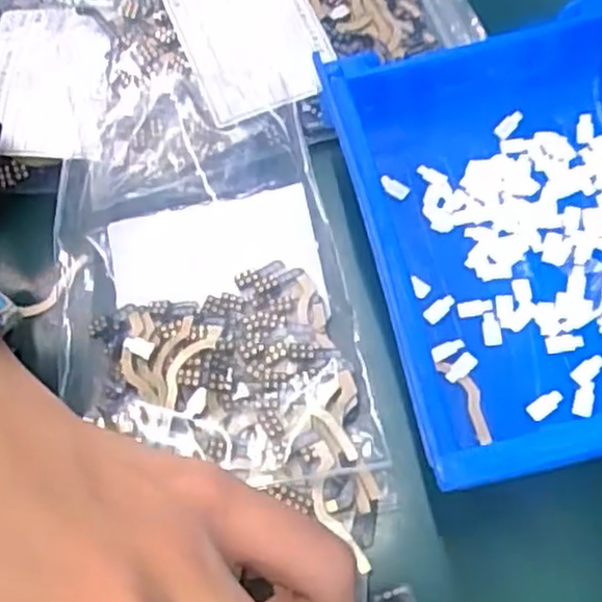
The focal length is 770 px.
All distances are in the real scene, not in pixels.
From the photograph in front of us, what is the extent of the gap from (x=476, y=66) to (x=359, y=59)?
0.129 ft

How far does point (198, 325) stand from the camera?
0.247 meters

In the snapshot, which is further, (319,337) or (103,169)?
(103,169)

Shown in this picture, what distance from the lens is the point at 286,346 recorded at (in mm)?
243

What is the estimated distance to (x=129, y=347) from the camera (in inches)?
9.67

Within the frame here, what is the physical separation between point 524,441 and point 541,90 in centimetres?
11.4

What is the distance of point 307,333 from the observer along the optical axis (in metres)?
0.246

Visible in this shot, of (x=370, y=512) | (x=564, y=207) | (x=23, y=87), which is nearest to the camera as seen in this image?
(x=370, y=512)

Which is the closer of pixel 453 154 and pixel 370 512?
pixel 370 512

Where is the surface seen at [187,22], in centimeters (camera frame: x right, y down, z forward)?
(-4.2, -10.5, 28.1)

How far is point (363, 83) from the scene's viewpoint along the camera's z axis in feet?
0.805

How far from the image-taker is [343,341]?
0.803 ft

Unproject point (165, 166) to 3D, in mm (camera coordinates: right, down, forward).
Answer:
(-48, -48, 270)

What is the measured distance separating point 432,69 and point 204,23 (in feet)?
0.293

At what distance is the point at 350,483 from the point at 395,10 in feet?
0.583

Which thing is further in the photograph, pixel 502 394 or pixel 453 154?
pixel 453 154

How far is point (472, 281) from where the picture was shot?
0.248 m

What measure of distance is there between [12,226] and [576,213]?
0.658 ft

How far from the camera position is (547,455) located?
226 mm

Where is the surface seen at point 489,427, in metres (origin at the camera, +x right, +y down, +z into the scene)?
(0.056, 0.037, 0.233)

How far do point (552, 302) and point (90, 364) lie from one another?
0.484ft

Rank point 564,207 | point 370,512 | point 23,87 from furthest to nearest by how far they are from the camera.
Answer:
point 23,87, point 564,207, point 370,512

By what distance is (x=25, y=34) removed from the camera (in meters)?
0.292
